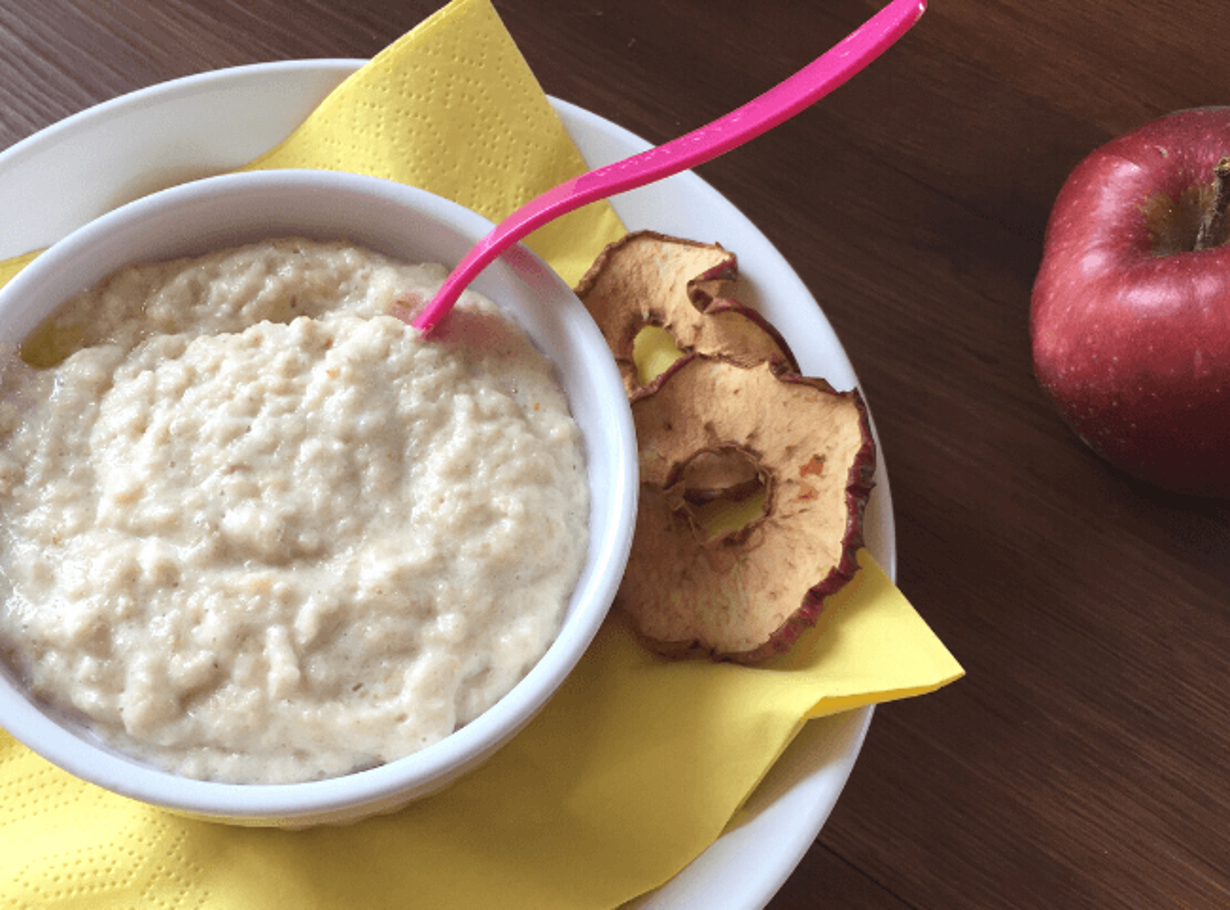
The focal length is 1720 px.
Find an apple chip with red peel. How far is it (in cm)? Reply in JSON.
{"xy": [788, 528], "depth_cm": 33.0}
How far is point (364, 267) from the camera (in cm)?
32.4
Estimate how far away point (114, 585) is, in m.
0.291
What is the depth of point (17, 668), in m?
0.294
